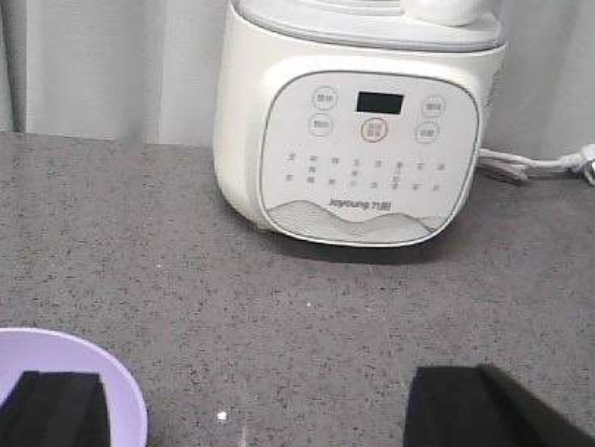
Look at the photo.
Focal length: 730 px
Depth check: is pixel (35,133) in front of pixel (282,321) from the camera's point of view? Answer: Nope
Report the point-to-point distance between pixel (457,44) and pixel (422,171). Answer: 87 mm
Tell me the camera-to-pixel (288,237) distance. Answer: 573 mm
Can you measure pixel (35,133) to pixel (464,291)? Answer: 412 mm
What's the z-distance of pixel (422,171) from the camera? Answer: 511 mm
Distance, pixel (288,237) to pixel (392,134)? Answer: 128 mm
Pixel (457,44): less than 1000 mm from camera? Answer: Yep
